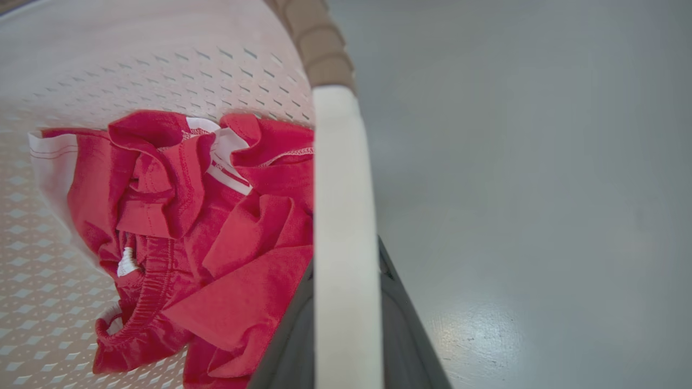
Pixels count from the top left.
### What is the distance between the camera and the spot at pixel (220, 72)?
I'd estimate 13 cm.

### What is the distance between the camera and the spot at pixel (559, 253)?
I'd estimate 15 cm.

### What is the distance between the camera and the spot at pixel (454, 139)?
I'd estimate 17 cm.

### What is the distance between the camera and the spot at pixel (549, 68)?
I'd estimate 15 cm.

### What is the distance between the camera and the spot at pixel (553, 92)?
I'd estimate 15 cm.

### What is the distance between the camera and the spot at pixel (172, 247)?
I'd estimate 19 cm.

